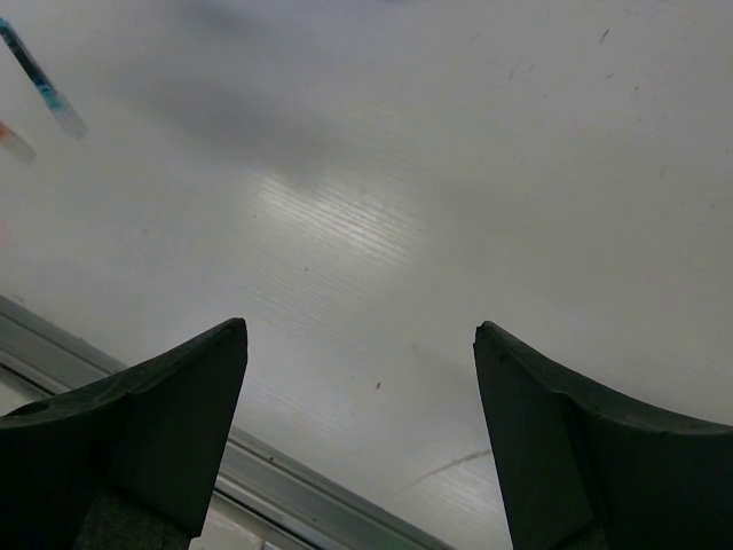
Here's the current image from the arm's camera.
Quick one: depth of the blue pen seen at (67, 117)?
38.9 cm
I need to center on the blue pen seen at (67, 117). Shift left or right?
Left
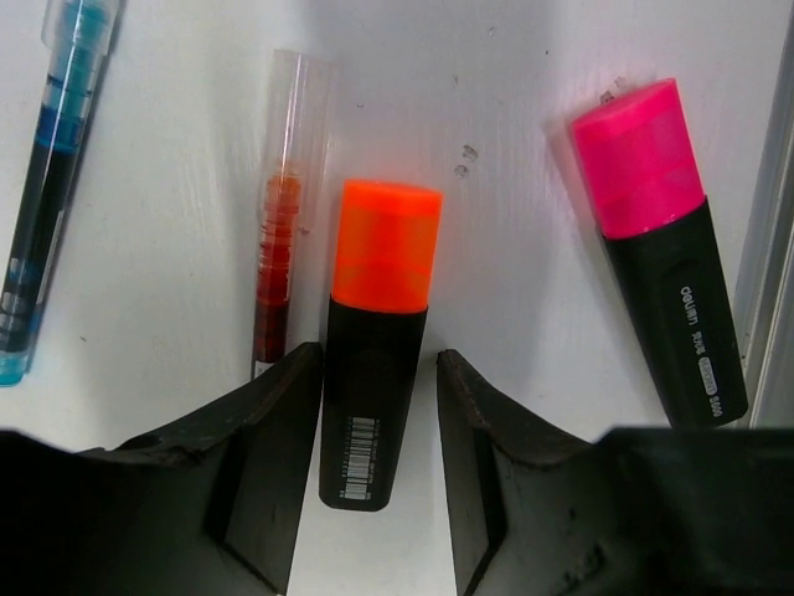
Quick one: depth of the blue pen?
11.6 cm
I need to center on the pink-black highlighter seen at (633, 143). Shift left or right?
Right
